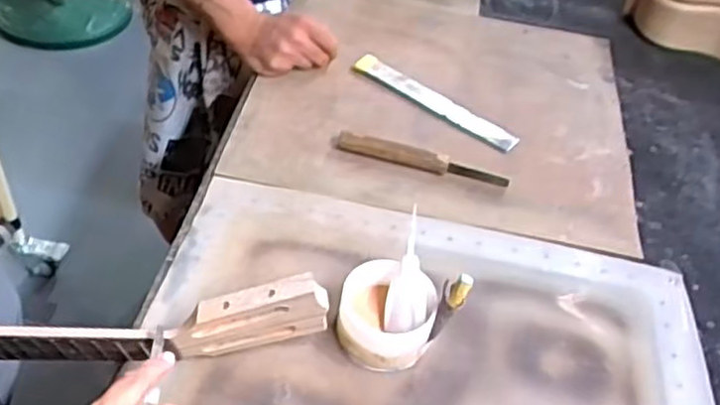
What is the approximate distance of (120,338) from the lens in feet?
1.901

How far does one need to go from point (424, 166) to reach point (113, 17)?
174.6cm

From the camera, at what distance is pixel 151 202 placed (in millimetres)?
1195

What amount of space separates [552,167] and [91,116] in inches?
54.51

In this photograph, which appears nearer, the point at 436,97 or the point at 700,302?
the point at 700,302

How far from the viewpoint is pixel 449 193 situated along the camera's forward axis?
30.42 inches

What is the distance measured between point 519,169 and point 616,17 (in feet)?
1.273

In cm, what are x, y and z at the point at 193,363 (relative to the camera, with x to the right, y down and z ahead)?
(-14.0, 13.6, 60.7)

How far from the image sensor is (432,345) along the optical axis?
0.640 m

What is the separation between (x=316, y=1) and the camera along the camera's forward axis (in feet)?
3.313

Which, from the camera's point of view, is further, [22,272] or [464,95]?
[22,272]

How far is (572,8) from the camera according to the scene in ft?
3.491

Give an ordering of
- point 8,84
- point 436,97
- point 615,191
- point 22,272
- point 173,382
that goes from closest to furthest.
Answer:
point 173,382, point 615,191, point 436,97, point 22,272, point 8,84

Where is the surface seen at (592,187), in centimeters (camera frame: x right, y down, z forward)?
(26.1, -1.7, 80.9)

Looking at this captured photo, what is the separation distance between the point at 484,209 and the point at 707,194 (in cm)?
26.7

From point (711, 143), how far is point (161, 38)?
0.724 meters

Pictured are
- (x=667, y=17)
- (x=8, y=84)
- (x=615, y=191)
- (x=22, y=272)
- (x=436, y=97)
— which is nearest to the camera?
(x=615, y=191)

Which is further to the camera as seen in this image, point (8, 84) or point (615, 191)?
point (8, 84)

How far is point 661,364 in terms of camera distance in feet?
2.143

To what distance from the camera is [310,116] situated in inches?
33.37

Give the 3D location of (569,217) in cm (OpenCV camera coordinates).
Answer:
(22.4, 1.6, 77.1)

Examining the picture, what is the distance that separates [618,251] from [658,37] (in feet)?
1.358

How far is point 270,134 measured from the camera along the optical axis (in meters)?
0.818
